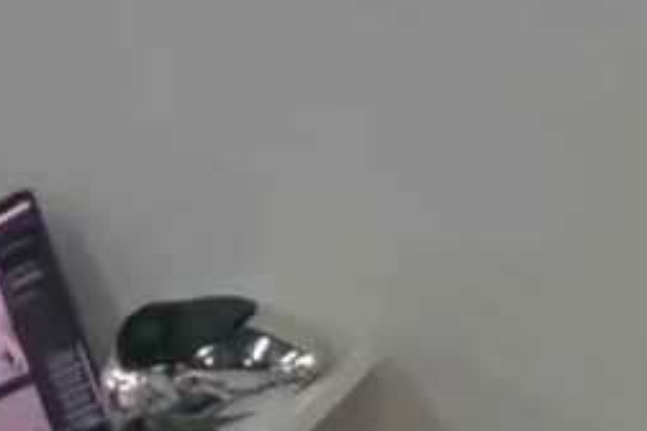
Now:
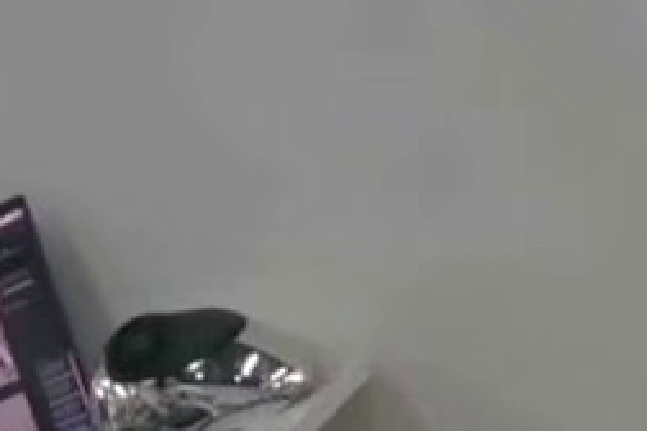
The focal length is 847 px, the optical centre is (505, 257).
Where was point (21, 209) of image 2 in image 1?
[28, 201]
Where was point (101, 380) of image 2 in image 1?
[111, 371]
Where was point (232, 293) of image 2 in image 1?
[243, 276]
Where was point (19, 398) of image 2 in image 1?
[29, 391]
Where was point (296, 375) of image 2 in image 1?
[307, 359]
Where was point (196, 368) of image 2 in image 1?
[205, 354]
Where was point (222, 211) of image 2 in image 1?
[228, 199]
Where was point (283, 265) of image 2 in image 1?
[290, 251]
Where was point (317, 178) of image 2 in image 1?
[322, 163]
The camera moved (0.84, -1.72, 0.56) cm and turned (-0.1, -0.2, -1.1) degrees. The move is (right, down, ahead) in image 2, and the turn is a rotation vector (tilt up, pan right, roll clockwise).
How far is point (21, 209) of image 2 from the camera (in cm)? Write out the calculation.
Match in image 1: (28, 201)
Lens distortion: small
Without the rotation = (28, 201) rotated by (0.1, 0.2, 1.1) degrees = (33, 191)
Parallax in y = 191 - 209 = -18 px
Pixels from centre = 191 - 257 = -66 px
Depth = (focal length * move down - pixels from centre * move ahead) / parallax = (847 * (-1.72) - (-66) * 0.56) / (-18) = (-1456.84 - (-36.96)) / (-18) = -1419.88 / (-18) = 78.9 cm
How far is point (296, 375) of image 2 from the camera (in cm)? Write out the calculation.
Match in image 1: (307, 359)
Lens distortion: small
Without the rotation = (307, 359) rotated by (0.1, 0.2, 1.1) degrees = (308, 354)
Parallax in y = 354 - 375 = -21 px
Pixels from centre = 354 - 257 = 97 px
Depth = (focal length * move down - pixels from centre * move ahead) / parallax = (847 * (-1.72) - 97 * 0.56) / (-21) = (-1456.84 - 54.32) / (-21) = -1511.16 / (-21) = 72.0 cm
